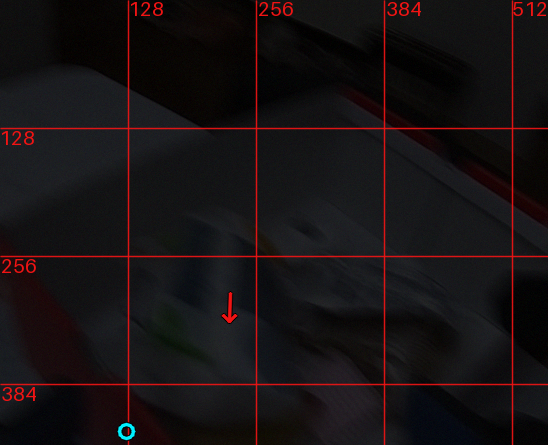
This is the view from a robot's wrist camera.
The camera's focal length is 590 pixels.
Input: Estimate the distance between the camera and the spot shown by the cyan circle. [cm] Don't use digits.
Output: Twenty-three centimetres
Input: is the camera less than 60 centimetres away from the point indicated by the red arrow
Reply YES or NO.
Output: YES
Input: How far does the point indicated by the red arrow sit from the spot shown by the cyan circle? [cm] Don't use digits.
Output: Six centimetres
